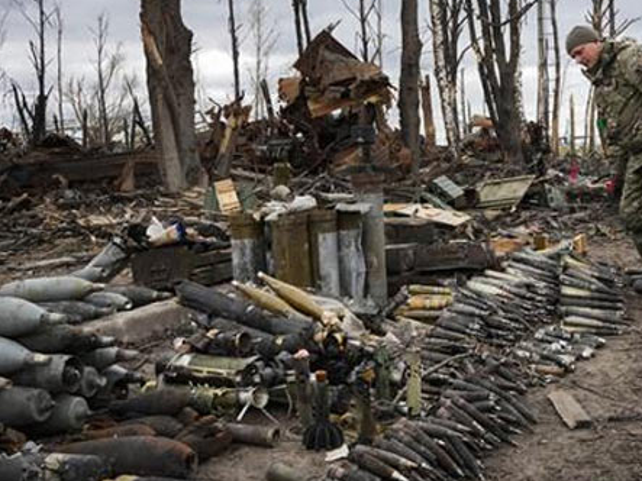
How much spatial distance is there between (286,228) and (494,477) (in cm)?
334

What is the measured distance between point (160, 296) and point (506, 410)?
3442 mm

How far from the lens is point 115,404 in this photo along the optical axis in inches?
179

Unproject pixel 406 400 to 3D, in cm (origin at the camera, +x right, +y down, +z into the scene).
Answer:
(51, 95, 457)

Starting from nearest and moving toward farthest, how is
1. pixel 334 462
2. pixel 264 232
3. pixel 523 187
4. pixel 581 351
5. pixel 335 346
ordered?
1. pixel 334 462
2. pixel 335 346
3. pixel 581 351
4. pixel 264 232
5. pixel 523 187

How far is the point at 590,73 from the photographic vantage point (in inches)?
284

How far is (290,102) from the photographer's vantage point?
706 inches

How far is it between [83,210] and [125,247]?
7.19 metres

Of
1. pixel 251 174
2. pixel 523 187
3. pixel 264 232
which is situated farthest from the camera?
pixel 251 174

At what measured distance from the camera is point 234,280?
22.8 ft

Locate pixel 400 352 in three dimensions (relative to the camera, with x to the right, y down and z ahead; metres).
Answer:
(0.56, 0.78, 5.35)

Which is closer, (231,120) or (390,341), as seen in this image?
(390,341)

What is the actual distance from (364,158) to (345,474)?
13.7 ft

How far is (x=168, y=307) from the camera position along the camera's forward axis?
6430mm

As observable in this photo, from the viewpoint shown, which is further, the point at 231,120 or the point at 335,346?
the point at 231,120

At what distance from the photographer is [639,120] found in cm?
697

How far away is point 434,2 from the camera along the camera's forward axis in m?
21.3

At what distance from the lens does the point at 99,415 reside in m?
4.57

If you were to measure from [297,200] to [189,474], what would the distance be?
361cm

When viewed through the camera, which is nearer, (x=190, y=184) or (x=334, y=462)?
(x=334, y=462)

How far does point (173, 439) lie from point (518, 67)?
1892cm

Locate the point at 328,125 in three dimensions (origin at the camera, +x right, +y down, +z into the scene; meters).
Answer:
(0.17, -2.76, 18.06)

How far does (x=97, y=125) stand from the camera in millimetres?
47333
